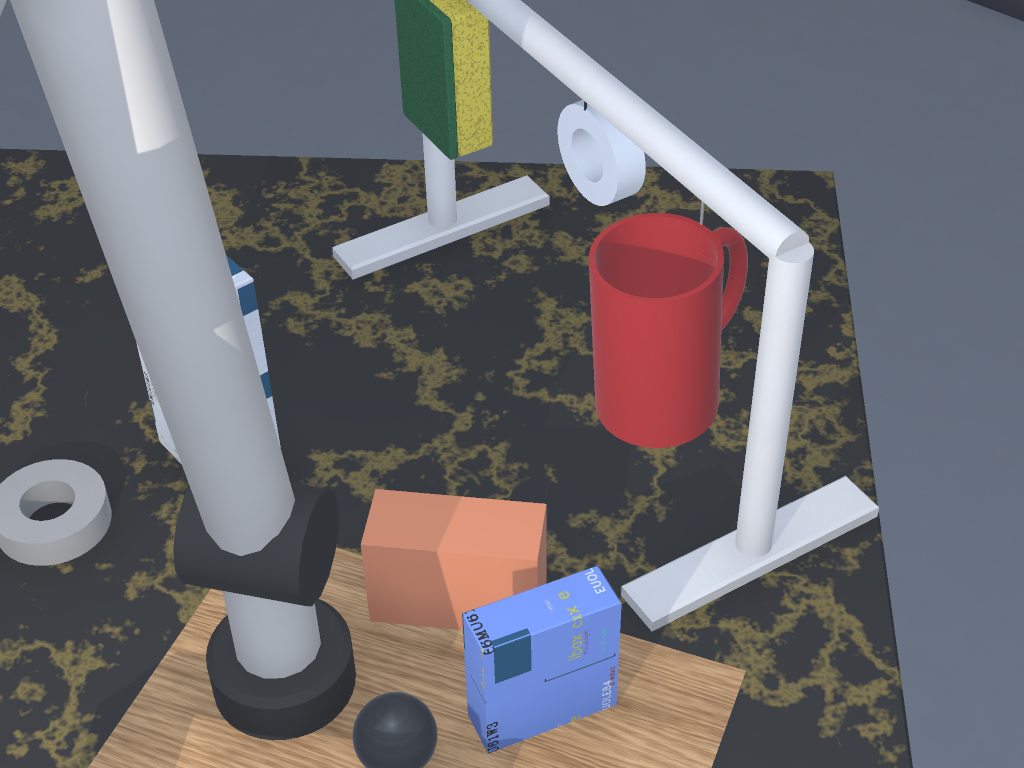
the sponge near (446, 73) distance to camera ... 962 mm.
the ball near (395, 732) distance to camera ... 782 mm.
the box near (542, 658) distance to camera ... 784 mm.
point (713, 299) distance to camera ... 805 mm.
point (761, 472) distance to camera ... 852 mm.
point (481, 141) distance to camera ... 1008 mm.
foreground pick, point (441, 518) vs point (379, 12) ... Point (441, 518).
